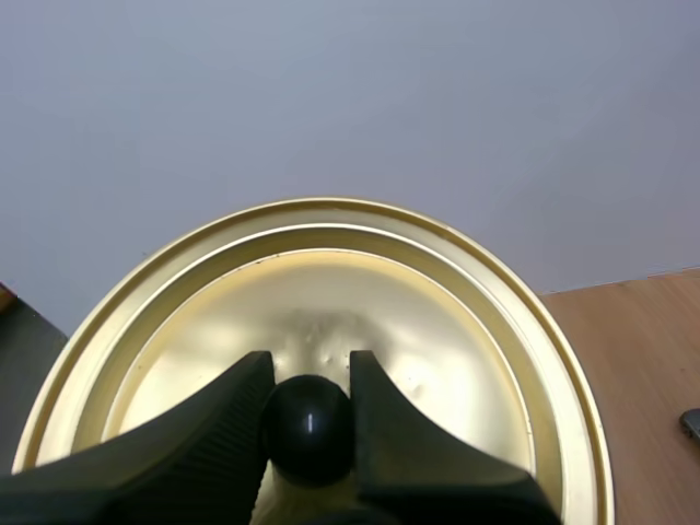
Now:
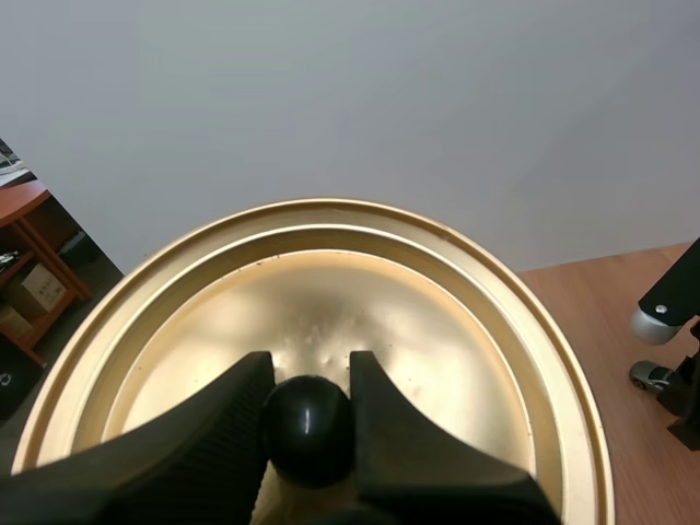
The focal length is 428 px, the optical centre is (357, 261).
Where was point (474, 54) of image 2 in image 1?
[473, 63]
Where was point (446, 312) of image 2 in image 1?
moved
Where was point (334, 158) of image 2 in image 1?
[301, 185]
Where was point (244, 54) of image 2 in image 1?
[182, 58]
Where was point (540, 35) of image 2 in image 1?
[556, 42]
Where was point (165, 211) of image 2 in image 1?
[97, 245]
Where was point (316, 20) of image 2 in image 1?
[275, 17]
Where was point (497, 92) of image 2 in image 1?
[499, 110]
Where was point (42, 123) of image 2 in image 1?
out of view
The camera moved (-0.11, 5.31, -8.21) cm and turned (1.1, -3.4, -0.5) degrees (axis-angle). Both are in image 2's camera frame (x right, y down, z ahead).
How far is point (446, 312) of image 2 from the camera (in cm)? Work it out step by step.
Same point in image 1: it moved, so can't triangulate
Depth by eye ≈ 15.0 cm
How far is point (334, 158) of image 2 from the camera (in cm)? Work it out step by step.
Same point in image 1: (301, 185)
Lens distortion: small
With the camera's turn undone = (301, 185) rotated by (-1.1, 3.4, 0.5) degrees = (327, 194)
Disparity in y = 194 - 158 = 36 px
Pixels from centre = 194 - 261 = -67 px
Depth = (focal length · move down - pixels from centre · move ahead) / disparity = (428 · 5.31 - (-67) · (-8.21)) / 36 = (2272.68 - 550.07) / 36 = 1722.61 / 36 = 47.9 cm
